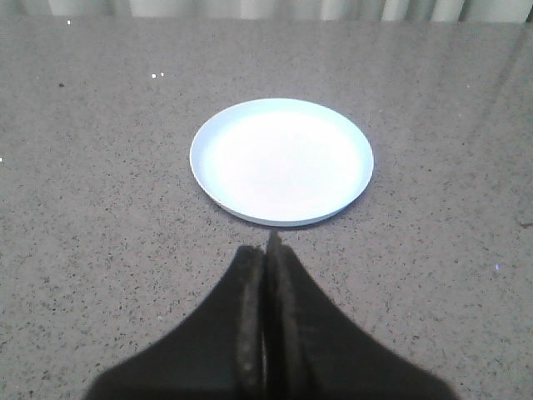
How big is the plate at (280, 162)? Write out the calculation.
True size ≈ 18.3 cm
Opposite edges: (190, 162), (373, 162)
Size in pixels = 373 - 190 = 183 px
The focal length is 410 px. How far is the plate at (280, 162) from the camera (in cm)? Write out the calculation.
Distance from the camera = focal length · true size / size in pixels = 410 · 18.3 / 183 = 41.0 cm
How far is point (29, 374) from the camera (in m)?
0.278
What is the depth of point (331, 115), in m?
0.463
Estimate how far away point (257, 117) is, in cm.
47.6
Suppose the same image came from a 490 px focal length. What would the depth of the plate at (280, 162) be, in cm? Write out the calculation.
Distance from the camera = focal length · true size / size in pixels = 490 · 18.3 / 183 = 49.0 cm
